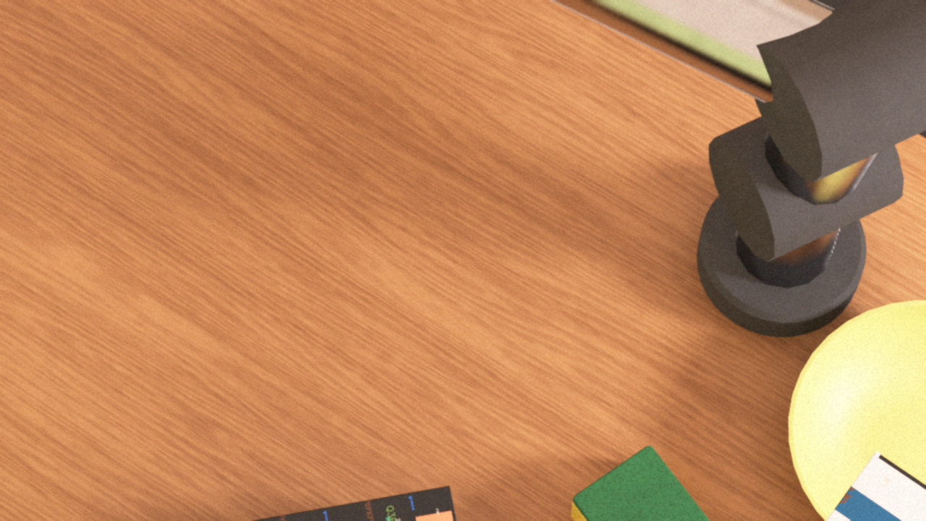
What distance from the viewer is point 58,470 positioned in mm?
1779

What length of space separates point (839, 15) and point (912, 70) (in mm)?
55

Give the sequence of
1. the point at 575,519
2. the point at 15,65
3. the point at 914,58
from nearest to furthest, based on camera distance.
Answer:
the point at 914,58 < the point at 575,519 < the point at 15,65

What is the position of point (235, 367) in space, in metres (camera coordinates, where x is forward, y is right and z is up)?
(1.808, -0.156, -0.073)

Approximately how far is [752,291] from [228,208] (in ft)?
1.216

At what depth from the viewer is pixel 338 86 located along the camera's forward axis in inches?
74.52

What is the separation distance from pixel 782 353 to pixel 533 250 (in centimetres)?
18.6

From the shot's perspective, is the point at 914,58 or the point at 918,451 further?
the point at 918,451

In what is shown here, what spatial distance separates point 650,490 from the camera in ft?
5.693

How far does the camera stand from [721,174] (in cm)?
170.8

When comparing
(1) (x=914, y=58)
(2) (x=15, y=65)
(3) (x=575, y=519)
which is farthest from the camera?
(2) (x=15, y=65)

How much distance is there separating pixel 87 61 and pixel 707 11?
544 mm

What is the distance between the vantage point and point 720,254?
71.06 inches

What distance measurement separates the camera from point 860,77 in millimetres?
1504

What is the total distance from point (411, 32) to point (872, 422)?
0.434 metres

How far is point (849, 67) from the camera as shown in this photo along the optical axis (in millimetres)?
1504

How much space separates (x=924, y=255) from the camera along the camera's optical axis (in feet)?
6.047

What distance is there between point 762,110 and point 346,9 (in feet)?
1.449

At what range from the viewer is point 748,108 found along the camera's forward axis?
1887 millimetres

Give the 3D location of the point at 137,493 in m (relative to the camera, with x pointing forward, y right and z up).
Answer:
(1.773, -0.218, -0.156)

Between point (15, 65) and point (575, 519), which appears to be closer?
point (575, 519)

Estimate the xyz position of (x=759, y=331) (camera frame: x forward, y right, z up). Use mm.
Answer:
(1811, 203, -48)

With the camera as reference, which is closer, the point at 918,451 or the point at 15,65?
the point at 918,451
